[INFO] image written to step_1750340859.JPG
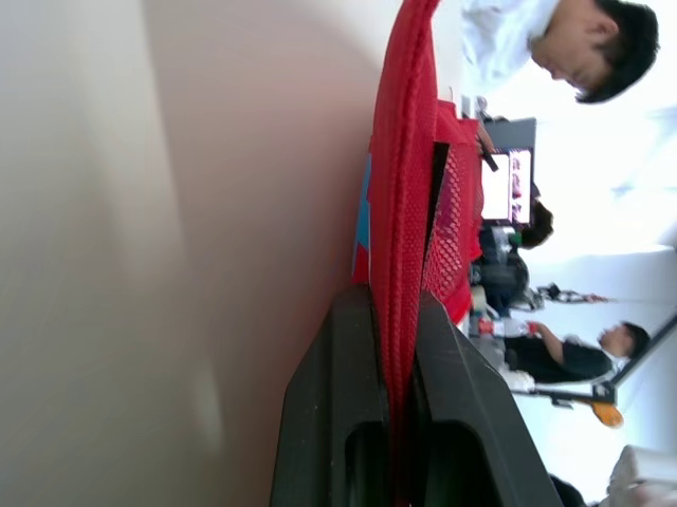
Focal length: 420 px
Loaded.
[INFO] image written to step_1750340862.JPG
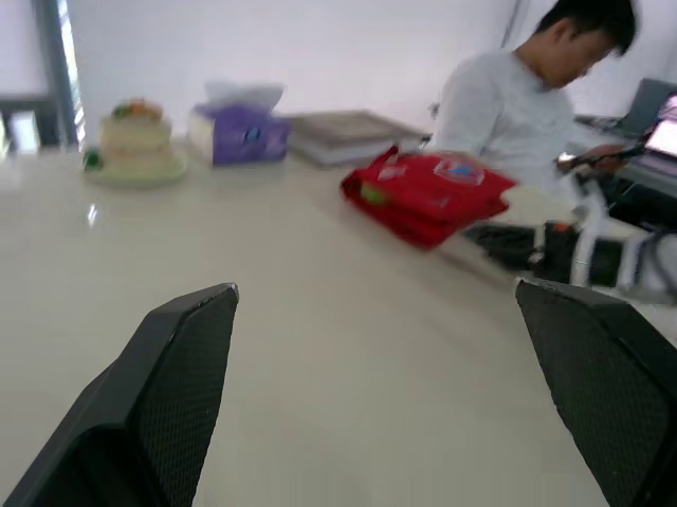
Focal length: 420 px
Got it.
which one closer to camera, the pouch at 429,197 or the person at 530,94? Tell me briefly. Going with the pouch.
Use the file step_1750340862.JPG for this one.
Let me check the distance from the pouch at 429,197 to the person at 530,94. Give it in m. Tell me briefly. ~0.748 metres
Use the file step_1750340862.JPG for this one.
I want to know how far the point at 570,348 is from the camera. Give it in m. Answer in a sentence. It's roughly 0.080 metres from the lens.
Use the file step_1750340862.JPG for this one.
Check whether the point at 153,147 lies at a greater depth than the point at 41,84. no
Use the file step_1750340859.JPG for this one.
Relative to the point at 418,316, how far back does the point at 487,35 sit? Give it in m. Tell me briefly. 0.812 metres farther.
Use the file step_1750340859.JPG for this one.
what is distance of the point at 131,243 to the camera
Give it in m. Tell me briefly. About 0.070 metres from the camera.
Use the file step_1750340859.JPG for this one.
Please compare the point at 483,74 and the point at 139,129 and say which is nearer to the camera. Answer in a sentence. The point at 139,129 is the nearer one.
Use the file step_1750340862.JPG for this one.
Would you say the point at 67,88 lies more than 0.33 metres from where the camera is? yes
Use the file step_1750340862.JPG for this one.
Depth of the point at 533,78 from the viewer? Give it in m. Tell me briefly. About 1.027 metres.
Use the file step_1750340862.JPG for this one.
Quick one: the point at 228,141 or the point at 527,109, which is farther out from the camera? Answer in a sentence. The farther one is the point at 527,109.
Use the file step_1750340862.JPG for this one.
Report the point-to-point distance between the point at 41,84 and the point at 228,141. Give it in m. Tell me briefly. Best guess: 0.340 metres.
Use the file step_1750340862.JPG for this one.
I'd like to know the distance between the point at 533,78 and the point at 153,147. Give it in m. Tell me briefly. Around 0.945 metres.
